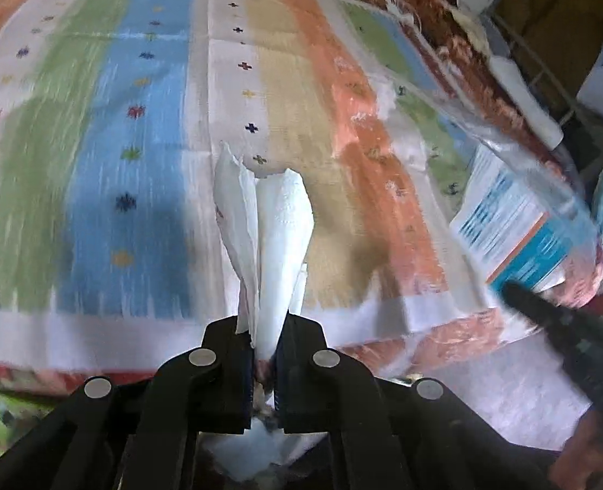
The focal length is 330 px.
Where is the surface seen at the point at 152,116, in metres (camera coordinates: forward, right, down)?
(0.329, -0.166, -0.144)

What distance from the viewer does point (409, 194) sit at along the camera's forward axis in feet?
1.486

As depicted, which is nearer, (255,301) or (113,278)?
(255,301)

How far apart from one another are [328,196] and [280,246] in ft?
0.976

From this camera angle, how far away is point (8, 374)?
19.1 cm

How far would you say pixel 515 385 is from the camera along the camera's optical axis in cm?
117.8

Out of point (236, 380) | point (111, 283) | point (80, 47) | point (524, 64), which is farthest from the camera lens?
point (524, 64)

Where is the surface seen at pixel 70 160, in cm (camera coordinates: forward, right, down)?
(26.6, -23.0, -8.1)

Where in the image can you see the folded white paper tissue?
[269, 230]

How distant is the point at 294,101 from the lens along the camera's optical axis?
43.3 centimetres

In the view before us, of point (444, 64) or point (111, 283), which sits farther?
point (444, 64)

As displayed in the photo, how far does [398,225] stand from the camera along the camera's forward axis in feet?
1.332

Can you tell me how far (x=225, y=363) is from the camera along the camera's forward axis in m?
0.077

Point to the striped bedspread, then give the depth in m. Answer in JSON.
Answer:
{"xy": [128, 116], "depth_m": 0.316}

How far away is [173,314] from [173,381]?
0.682 feet

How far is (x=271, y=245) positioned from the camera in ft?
0.304

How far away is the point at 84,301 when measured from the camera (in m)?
0.226

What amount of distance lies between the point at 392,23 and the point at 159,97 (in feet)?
2.641

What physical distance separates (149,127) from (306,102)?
8.80 inches
